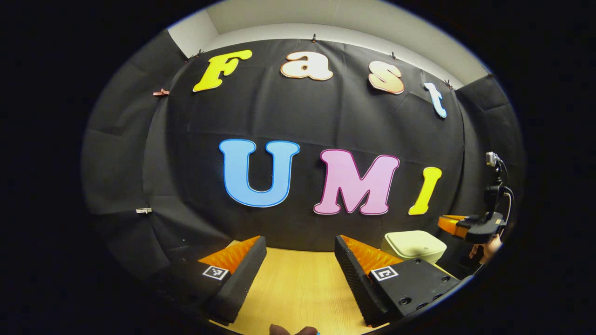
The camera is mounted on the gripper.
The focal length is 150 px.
| further back: the black cloth wall at (307,116) or the surface at (332,258) | surface at (332,258) |
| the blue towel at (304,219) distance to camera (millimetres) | Not visible |
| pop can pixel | No pop can in this image |
